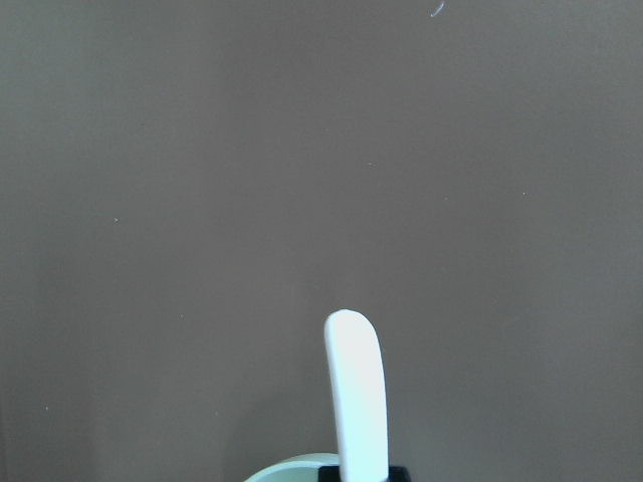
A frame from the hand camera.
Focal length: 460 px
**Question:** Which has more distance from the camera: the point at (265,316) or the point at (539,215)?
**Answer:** the point at (265,316)

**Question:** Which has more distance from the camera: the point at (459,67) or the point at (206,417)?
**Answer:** the point at (206,417)

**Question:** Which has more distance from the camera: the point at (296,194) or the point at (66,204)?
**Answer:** the point at (66,204)

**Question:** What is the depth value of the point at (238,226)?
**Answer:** 0.333 m

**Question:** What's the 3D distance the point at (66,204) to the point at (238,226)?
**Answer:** 0.165 m

